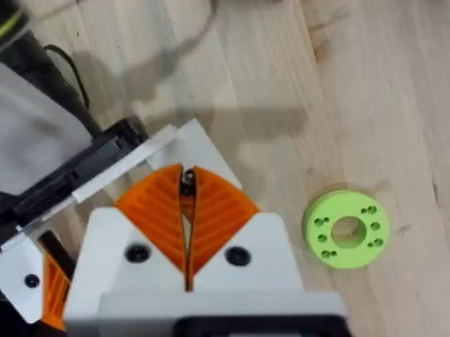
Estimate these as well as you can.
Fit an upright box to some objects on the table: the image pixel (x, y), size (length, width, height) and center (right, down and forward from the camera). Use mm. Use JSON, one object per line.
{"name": "lime green ring", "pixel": [329, 208], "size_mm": [91, 87, 22], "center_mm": [132, 67, 410]}

